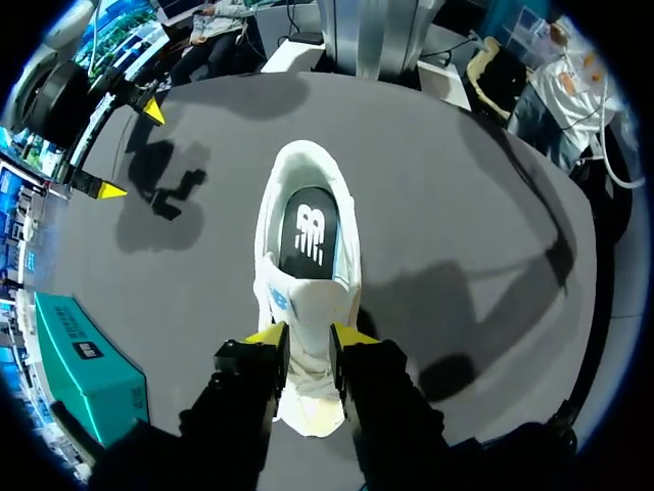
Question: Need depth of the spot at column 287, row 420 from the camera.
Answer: I'd estimate 15.8 cm.

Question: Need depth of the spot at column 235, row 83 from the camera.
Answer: I'd estimate 33.0 cm.

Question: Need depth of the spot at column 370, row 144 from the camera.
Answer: I'd estimate 27.8 cm.

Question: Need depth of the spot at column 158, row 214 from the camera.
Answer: I'd estimate 27.9 cm.

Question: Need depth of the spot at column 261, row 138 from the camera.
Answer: I'd estimate 29.2 cm.

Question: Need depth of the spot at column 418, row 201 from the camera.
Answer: I'd estimate 25.8 cm.

